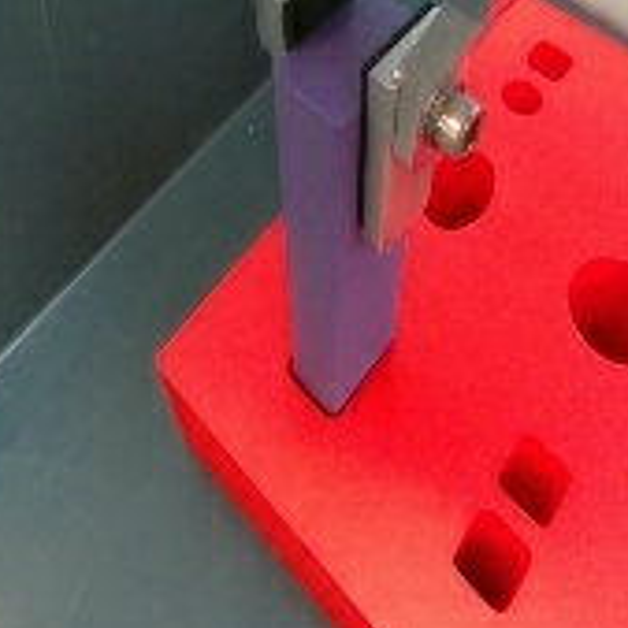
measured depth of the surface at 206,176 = 310 millimeters
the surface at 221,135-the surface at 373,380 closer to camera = the surface at 373,380
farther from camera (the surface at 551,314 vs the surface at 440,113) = the surface at 551,314
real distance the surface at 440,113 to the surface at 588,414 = 117 millimeters
